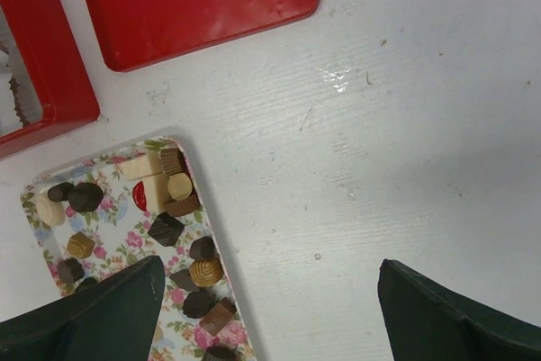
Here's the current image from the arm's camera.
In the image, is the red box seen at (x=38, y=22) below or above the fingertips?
The red box seen at (x=38, y=22) appears above the fingertips in the image.
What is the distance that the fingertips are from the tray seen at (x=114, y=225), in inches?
12.1 in from the fingertips.
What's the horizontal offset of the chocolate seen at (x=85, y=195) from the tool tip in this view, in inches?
7.5 in left, approximately.
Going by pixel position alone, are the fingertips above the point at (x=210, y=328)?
Yes.
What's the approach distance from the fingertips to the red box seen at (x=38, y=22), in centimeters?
Roughly 25.4 cm ahead of the tips.
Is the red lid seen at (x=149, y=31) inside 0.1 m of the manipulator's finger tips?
No.
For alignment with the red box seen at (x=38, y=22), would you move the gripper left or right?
The red box seen at (x=38, y=22)? left.
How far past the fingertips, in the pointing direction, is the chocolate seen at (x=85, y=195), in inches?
Something like 7.3 in.
